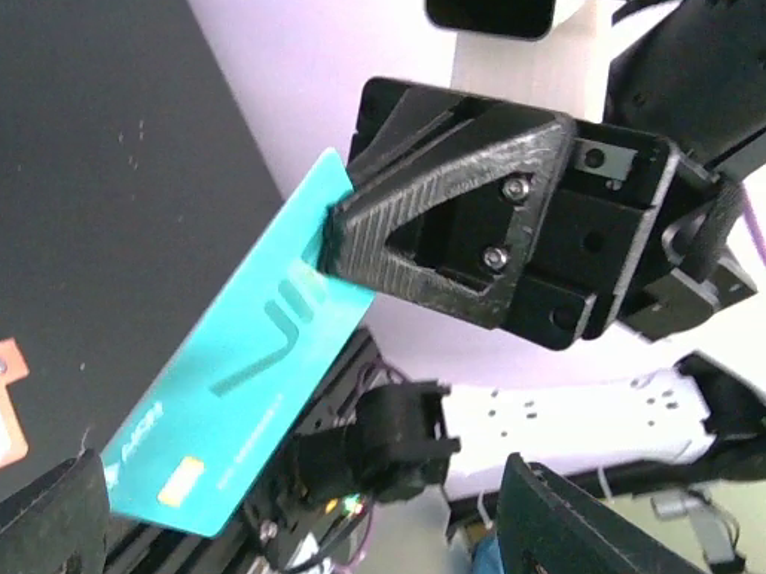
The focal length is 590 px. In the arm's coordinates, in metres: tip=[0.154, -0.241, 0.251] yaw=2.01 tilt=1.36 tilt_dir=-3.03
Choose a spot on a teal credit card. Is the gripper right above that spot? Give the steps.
Teal credit card: at (198, 439)
Spot straight below the gripper: left of the image
Offset right in the image ~ 0.005 m
Offset up in the image ~ 0.021 m
Image right, in the arm's axes = (cos(yaw), sin(yaw)) = (cos(2.01), sin(2.01)) = (-0.425, 0.905)
Image up, in the arm's axes = (-sin(yaw), cos(yaw)) = (-0.905, -0.425)
Move = offset right * image right + offset up * image up = 0.005 * (-0.425, 0.905) + 0.021 * (-0.905, -0.425) = (-0.021, -0.004) m
Goal = tip + move = (0.154, -0.241) + (-0.021, -0.004) = (0.133, -0.245) m
Distance to move = sqrt((-0.021)**2 + (-0.004)**2) = 0.021 m
Lined up (within 0.02 m)? 0.021 >= 0.02, so no
